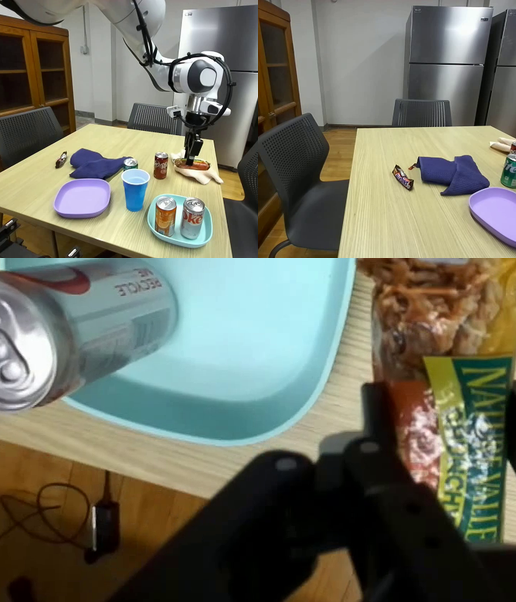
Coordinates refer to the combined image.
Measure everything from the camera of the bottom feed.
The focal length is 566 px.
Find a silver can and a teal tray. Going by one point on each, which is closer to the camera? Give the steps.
Silver can: pixel (107, 317), depth ≈ 24.6 cm
Teal tray: pixel (246, 279), depth ≈ 31.3 cm
Depths: 24.6 < 31.3
Closer: silver can
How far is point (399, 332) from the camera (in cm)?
15.3
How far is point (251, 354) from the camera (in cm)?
32.4
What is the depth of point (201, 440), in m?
0.30
